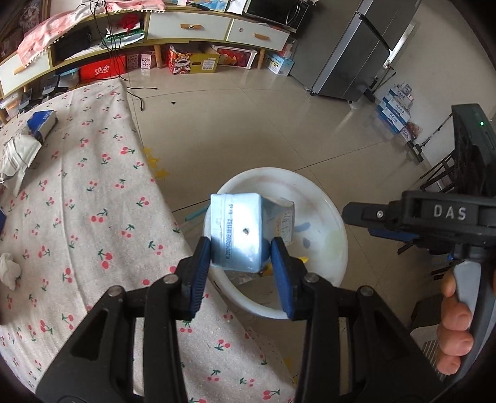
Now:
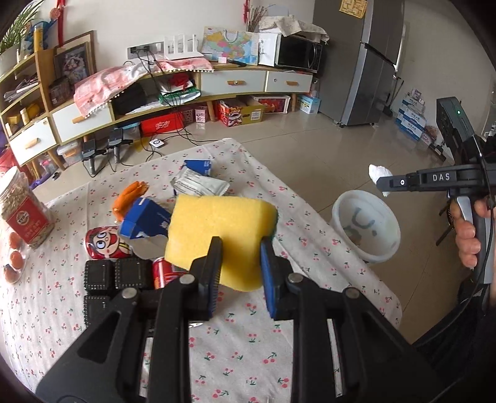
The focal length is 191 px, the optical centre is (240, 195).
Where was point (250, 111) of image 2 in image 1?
[202, 59]
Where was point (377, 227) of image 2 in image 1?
[312, 235]
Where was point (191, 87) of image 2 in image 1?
[137, 29]
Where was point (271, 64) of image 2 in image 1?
[240, 11]
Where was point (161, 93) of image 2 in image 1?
[106, 36]
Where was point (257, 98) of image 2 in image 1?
[215, 47]
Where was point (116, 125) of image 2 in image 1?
[54, 72]
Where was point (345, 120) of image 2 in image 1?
[317, 88]
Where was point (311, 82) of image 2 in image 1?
[286, 41]
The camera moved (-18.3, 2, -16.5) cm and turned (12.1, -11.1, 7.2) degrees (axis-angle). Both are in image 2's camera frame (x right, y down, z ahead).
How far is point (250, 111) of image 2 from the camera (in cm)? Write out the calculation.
In image 1: (202, 59)
Lens distortion: too large to triangulate
Estimated depth ≈ 121.9 cm
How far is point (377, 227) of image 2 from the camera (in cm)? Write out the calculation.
In image 1: (312, 235)
Lens distortion: too large to triangulate
Estimated depth ≈ 40.7 cm
